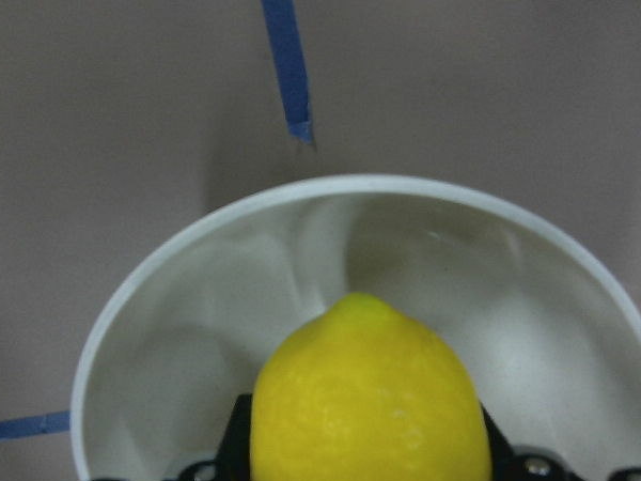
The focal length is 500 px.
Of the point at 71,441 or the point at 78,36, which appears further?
the point at 71,441

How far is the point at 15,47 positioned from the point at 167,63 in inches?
2.04

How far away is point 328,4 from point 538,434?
0.19m

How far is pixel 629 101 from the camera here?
0.17 m

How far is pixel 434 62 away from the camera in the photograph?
0.16m

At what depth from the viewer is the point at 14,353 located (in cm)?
20.6

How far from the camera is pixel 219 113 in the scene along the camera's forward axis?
0.17 meters

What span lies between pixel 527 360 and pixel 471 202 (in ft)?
0.23

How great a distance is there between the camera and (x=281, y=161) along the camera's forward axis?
0.18m

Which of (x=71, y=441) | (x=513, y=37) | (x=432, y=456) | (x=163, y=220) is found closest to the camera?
(x=432, y=456)

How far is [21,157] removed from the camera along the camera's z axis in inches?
7.02

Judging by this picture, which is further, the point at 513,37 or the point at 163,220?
the point at 163,220

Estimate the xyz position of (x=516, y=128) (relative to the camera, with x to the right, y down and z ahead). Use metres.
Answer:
(0.067, -0.038, 0.170)

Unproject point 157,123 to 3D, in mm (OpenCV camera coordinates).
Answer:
(-57, -41, 172)

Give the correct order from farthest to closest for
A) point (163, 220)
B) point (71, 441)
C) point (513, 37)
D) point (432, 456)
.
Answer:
point (71, 441)
point (163, 220)
point (513, 37)
point (432, 456)

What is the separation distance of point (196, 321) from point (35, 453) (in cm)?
11.9

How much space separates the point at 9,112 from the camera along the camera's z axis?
0.17 metres

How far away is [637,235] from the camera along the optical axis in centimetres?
18.1

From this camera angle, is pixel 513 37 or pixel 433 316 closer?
pixel 513 37

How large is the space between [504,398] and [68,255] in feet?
0.60

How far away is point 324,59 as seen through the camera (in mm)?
164

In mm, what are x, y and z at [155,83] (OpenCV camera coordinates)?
(-56, -53, 168)

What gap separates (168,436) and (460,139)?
14.0 centimetres
